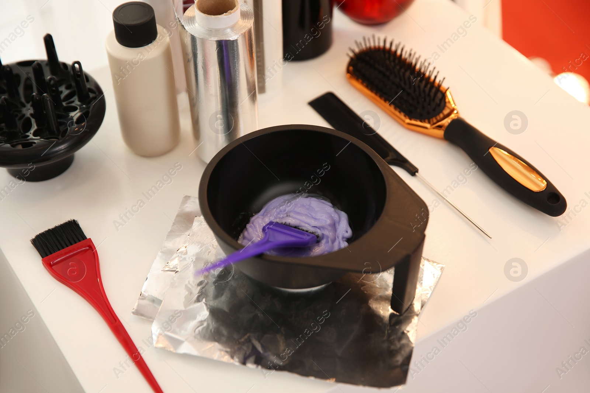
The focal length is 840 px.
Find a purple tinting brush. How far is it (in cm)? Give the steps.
Location: (268, 243)
Endpoints: (197, 272), (315, 234)
Size in the image = sqrt((315 - 197)^2 + (272 - 234)^2) = 124 px
Actual size ≈ 8.9 cm
Depth = focal length * actual size / size in the image = 840 * 8.9 / 124 = 60.3 cm
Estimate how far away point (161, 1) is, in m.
0.725
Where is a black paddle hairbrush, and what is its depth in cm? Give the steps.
Location: (442, 118)
Endpoints: (351, 49), (562, 212)
Size in the image = sqrt((562 - 351)^2 + (212 - 49)^2) = 267 px
Actual size ≈ 23.8 cm
Depth = focal length * actual size / size in the image = 840 * 23.8 / 267 = 74.9 cm
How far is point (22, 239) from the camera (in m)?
0.668
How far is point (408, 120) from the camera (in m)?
0.750
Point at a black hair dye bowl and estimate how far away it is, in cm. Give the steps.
Location: (326, 179)
Endpoints: (206, 168), (423, 237)
Size in the image = sqrt((423 - 206)^2 + (237 - 168)^2) = 228 px
Actual size ≈ 17.1 cm
Depth = focal length * actual size / size in the image = 840 * 17.1 / 228 = 63.0 cm
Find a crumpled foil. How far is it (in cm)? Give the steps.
Location: (289, 320)
Endpoints: (162, 303), (414, 339)
Size in the image = sqrt((414 - 162)^2 + (339 - 303)^2) = 255 px
Actual size ≈ 18.7 cm
Depth = focal length * actual size / size in the image = 840 * 18.7 / 255 = 61.6 cm
